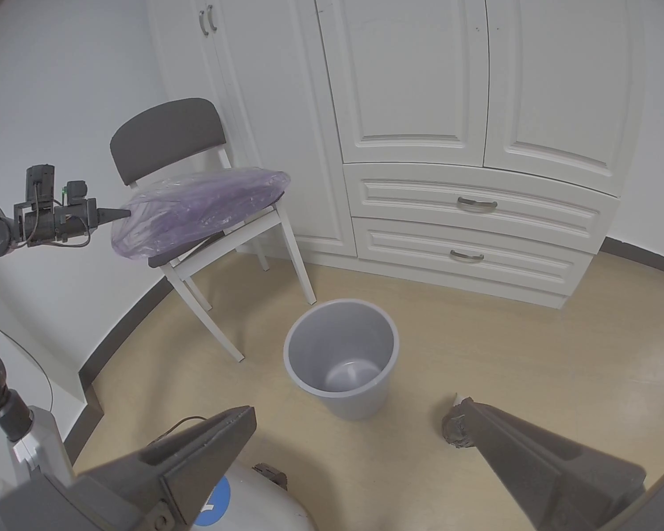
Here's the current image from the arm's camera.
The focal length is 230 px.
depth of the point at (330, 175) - 73.0 centimetres
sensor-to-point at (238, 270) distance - 117.7 centimetres
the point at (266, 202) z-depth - 58.7 centimetres
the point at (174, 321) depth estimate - 95.4 centimetres
